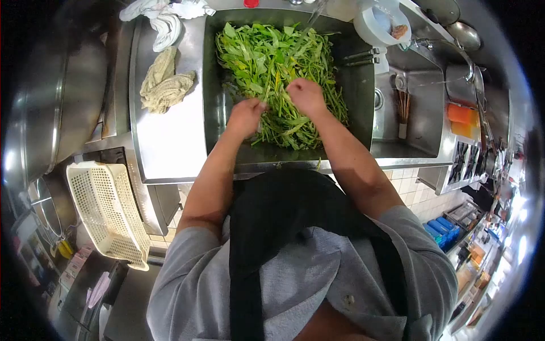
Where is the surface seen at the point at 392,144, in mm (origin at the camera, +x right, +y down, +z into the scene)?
(701, -155, 835)

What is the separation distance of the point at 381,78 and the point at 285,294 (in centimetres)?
102.2

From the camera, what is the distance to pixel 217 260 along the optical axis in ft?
0.622

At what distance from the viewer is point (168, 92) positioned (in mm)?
340

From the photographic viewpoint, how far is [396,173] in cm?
155.4

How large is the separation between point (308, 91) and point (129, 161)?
59.7 cm

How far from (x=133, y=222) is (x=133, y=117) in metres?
0.334

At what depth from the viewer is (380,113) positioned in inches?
30.95

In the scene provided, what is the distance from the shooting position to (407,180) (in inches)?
63.02

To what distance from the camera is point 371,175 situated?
0.997 ft

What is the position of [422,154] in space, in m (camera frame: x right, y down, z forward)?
(0.941, -0.106, 0.795)

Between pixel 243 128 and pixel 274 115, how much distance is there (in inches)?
11.20

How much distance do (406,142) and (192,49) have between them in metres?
1.121

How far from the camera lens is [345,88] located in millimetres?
617

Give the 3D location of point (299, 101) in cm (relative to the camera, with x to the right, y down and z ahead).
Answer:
(6.4, -16.7, 39.6)

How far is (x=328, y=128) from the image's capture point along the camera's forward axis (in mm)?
370

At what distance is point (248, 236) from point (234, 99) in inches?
24.81

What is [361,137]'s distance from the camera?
0.544 meters
